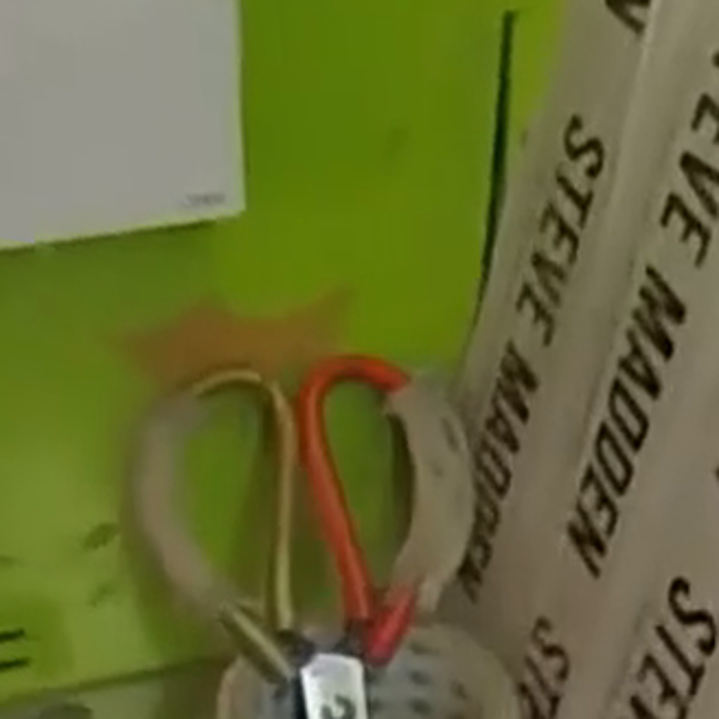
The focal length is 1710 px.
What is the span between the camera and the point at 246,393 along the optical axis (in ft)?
1.934

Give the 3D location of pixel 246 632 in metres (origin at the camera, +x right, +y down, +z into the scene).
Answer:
(-0.037, 0.090, 0.561)

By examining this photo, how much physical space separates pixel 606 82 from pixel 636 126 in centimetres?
2.3

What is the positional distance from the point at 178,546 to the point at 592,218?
0.168 metres

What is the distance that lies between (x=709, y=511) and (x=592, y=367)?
0.080m

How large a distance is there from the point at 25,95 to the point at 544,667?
9.57 inches

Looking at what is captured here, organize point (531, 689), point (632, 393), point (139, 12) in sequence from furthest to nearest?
point (531, 689)
point (632, 393)
point (139, 12)

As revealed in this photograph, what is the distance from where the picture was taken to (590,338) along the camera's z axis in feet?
1.736

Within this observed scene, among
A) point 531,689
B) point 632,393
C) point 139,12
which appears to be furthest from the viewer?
point 531,689

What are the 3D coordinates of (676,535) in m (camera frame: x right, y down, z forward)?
(0.088, 0.049, 0.480)

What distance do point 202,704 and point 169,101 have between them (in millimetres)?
280

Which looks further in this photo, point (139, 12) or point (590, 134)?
point (590, 134)

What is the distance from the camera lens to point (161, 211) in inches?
19.16

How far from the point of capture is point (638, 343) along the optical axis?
0.501m

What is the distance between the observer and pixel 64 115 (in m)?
0.466

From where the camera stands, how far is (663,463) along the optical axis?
0.488 metres

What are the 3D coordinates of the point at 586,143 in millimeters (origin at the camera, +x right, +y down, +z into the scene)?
(68, -64, 527)

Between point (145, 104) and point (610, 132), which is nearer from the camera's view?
point (145, 104)

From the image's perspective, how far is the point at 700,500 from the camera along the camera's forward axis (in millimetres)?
470

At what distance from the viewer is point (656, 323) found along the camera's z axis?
1.608 feet

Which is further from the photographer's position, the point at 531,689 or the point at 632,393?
the point at 531,689

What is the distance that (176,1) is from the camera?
455 millimetres

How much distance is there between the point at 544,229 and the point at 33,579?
220 millimetres
